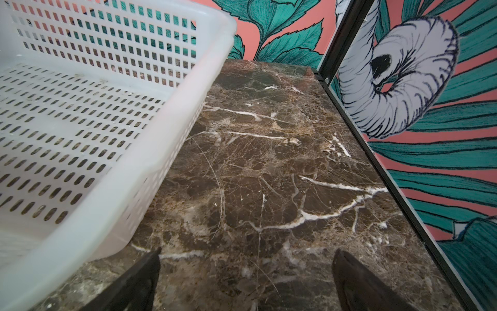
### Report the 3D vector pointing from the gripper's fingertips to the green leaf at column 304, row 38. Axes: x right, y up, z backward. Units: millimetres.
(126, 296, -282)

